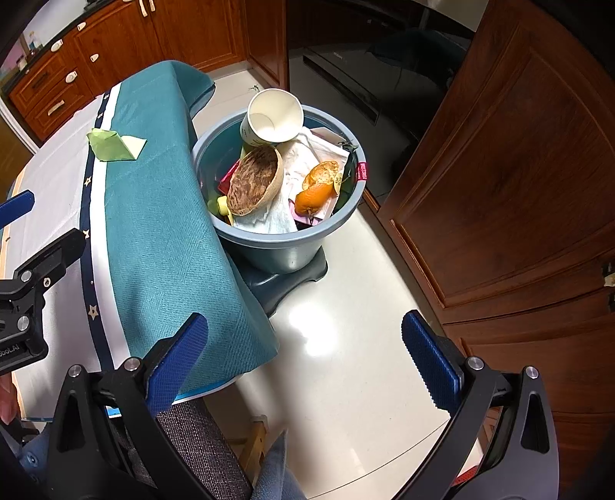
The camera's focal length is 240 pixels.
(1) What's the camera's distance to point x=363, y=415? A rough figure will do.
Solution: 54 centimetres
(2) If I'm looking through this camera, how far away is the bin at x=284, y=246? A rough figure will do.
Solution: 25 centimetres
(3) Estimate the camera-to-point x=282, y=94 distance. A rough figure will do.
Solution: 25 centimetres
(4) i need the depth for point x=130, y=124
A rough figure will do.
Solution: 24 centimetres
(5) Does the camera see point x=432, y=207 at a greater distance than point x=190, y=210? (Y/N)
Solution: Y
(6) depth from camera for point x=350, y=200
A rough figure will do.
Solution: 27 centimetres
